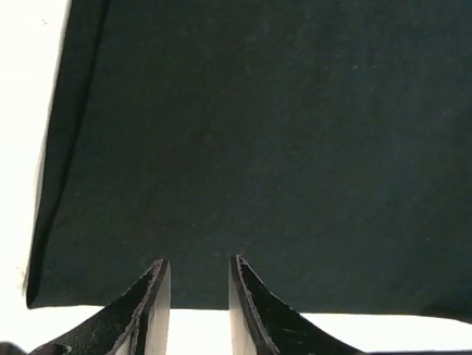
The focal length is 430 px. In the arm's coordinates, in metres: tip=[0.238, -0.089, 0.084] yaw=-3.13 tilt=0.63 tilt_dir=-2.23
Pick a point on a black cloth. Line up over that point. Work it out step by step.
Black cloth: pixel (324, 115)
Going straight down, the gripper lands at: (135, 198)
Offset right in the image ≈ 0.111 m
Offset up in the image ≈ 0.033 m
Image right, in the arm's axes = (cos(yaw), sin(yaw)) = (cos(-3.13), sin(-3.13)) = (-1.000, -0.012)
Image up, in the arm's axes = (-sin(yaw), cos(yaw)) = (0.012, -1.000)
Move = offset right × image right + offset up × image up = 0.111 × (-1.000, -0.012) + 0.033 × (0.012, -1.000) = (-0.111, -0.034) m
Goal = tip + move = (0.238, -0.089) + (-0.111, -0.034) = (0.127, -0.123) m
Distance to move = √((-0.111)² + (-0.034)²) = 0.116 m
Lined up before moving (within 0.02 m)? 0.116 ≥ 0.02, so no
